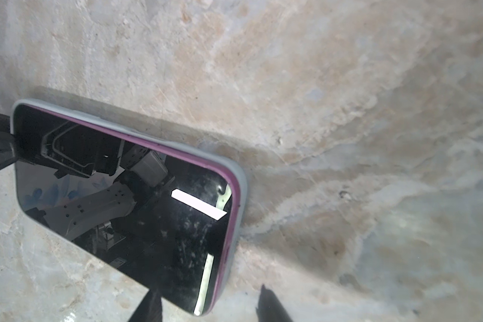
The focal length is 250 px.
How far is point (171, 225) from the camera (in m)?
0.12
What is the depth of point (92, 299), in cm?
17.4
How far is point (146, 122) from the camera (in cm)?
13.2
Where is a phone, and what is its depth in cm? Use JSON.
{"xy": [144, 199], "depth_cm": 12.6}
